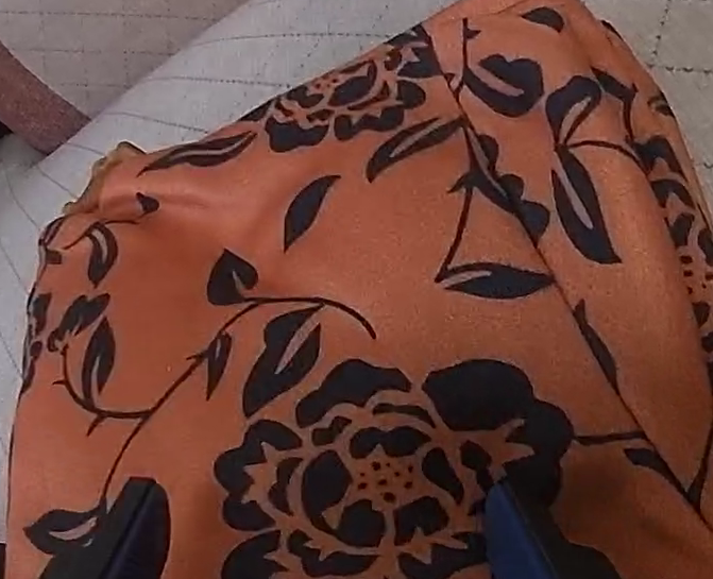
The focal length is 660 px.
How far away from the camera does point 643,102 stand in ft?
0.493

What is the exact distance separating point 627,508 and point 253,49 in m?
0.330

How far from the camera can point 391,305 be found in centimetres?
14.3

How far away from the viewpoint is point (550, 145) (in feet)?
0.459

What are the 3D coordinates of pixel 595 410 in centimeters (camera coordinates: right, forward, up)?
(4.4, 11.3, -2.2)

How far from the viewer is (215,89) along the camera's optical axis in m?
0.360

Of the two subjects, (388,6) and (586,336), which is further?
(388,6)

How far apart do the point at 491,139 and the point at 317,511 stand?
95 millimetres

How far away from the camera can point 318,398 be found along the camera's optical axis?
0.463 ft

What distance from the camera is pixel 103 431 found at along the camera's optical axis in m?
0.167

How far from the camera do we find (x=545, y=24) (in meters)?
0.154

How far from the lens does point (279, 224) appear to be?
180 millimetres

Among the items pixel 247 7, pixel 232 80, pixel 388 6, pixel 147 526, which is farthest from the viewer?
pixel 247 7

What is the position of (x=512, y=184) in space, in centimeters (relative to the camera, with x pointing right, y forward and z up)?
(3.5, 14.2, 2.3)

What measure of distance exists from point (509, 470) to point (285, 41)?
28.9 centimetres

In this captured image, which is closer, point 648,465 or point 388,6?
point 648,465

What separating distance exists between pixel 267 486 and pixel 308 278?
2.12 inches

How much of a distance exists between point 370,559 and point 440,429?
2.9cm

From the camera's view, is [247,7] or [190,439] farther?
[247,7]

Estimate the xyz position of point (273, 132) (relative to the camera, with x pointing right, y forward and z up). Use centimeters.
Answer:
(-2.6, 20.1, 5.0)

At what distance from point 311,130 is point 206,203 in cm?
4.5

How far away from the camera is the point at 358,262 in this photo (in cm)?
15.3

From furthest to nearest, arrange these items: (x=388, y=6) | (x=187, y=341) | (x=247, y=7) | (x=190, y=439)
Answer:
(x=247, y=7)
(x=388, y=6)
(x=187, y=341)
(x=190, y=439)
